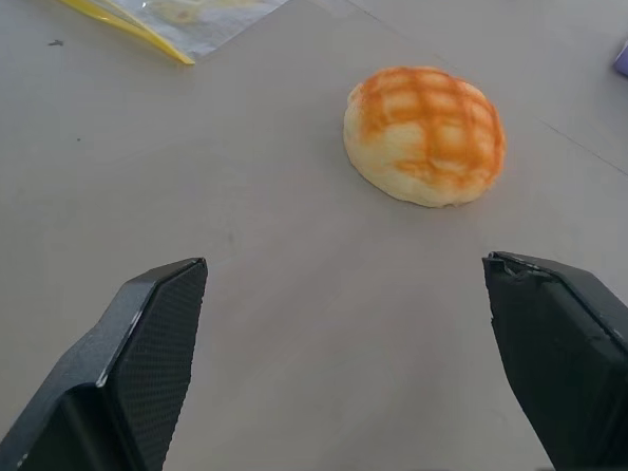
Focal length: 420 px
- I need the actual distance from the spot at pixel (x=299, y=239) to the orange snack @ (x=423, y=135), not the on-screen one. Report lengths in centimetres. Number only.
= 8.5
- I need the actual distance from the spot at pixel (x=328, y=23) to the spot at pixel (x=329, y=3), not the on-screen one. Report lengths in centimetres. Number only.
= 3.3
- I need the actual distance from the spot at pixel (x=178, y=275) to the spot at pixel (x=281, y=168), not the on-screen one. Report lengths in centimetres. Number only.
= 15.1
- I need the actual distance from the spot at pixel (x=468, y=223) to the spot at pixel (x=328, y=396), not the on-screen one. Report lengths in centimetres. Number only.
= 12.6
